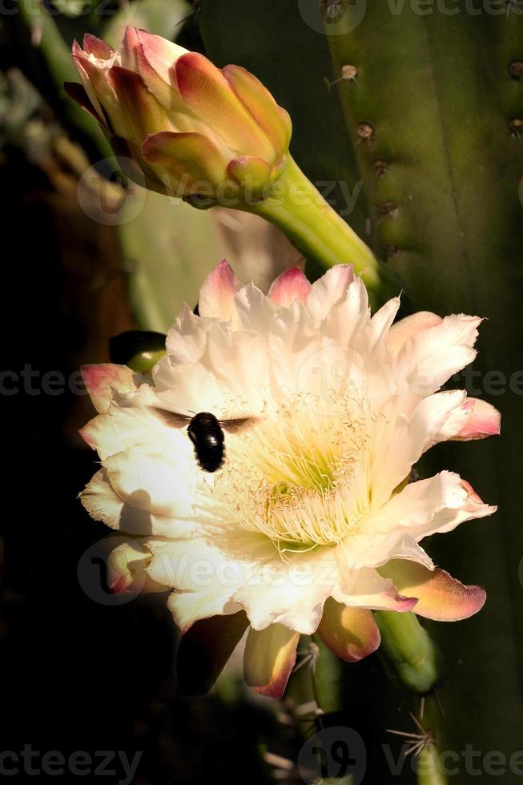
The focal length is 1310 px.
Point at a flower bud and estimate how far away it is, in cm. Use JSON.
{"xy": [182, 117], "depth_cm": 42.7}
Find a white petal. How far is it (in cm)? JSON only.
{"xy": [429, 507], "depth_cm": 40.4}
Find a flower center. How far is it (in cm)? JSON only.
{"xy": [302, 470], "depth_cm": 48.8}
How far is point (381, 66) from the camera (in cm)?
47.8
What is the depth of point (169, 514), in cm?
44.8
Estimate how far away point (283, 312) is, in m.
0.441
